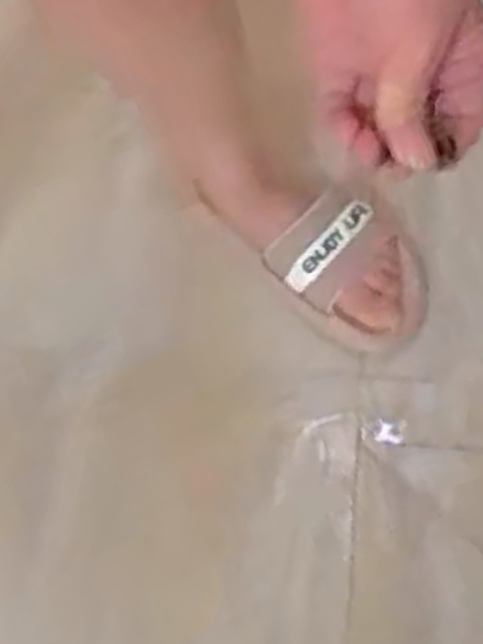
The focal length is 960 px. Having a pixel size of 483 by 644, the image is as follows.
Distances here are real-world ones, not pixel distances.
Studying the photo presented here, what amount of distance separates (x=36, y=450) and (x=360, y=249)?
328 mm

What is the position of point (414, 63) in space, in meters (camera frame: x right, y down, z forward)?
(0.070, -0.105, 0.379)

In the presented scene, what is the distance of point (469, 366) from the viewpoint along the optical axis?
2.619 ft

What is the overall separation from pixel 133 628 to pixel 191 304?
0.859ft

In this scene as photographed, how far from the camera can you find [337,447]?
783mm

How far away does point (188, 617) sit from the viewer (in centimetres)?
72.4

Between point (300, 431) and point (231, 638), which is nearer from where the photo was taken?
point (231, 638)

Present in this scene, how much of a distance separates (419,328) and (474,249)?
8.3 cm

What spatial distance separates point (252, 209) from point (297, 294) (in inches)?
3.31

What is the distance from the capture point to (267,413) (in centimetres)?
79.8

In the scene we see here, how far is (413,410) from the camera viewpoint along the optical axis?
79.0 cm

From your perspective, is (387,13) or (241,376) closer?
(387,13)

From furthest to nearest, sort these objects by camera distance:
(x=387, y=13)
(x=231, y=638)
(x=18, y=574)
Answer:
(x=18, y=574), (x=231, y=638), (x=387, y=13)

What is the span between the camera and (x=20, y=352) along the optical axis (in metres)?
0.881

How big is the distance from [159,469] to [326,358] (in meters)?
0.165

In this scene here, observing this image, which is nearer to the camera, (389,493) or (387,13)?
(387,13)

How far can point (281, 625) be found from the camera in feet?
2.355

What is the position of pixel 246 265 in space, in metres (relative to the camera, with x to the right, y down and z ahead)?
(0.004, -0.050, 0.840)

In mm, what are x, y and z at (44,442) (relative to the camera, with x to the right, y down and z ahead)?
(-170, 102, 836)

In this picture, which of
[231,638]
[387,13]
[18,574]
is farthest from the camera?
[18,574]

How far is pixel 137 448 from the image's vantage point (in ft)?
2.625

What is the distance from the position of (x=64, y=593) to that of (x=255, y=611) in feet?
0.501

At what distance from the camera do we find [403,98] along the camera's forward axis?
15.35 inches
